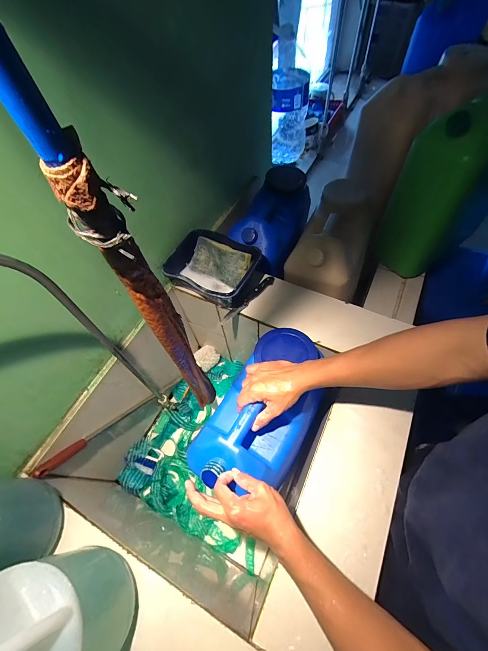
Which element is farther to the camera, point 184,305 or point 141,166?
point 184,305

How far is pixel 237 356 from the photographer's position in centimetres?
97.8

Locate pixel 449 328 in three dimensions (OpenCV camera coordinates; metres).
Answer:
(0.260, 0.004, 0.362)

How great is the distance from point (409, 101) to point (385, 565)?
0.99 m

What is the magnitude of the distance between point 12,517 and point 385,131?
45.06 inches

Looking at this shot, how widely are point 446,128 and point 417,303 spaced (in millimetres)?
455

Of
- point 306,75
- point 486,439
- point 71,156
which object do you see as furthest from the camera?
point 306,75

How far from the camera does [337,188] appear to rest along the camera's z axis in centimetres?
81.0

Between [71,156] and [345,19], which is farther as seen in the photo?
[345,19]

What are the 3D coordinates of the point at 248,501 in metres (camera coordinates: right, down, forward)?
(0.007, 0.246, 0.400)

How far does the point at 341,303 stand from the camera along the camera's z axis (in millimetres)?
695

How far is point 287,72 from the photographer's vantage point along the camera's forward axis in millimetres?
1073

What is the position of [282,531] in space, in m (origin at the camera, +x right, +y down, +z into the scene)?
(0.050, 0.269, 0.375)

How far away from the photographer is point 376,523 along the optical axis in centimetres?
46.4

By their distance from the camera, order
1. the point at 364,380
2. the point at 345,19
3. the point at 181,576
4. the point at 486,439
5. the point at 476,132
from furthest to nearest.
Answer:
the point at 345,19, the point at 181,576, the point at 476,132, the point at 364,380, the point at 486,439

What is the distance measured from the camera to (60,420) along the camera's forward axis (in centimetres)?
58.6

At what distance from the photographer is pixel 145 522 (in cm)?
76.9

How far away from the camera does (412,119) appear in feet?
2.58

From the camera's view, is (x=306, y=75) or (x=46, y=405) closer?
(x=46, y=405)

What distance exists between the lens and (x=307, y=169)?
1358 millimetres

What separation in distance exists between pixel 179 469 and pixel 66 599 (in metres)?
0.56

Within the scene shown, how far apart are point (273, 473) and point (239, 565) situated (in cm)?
43.8

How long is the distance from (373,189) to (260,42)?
22.36 inches
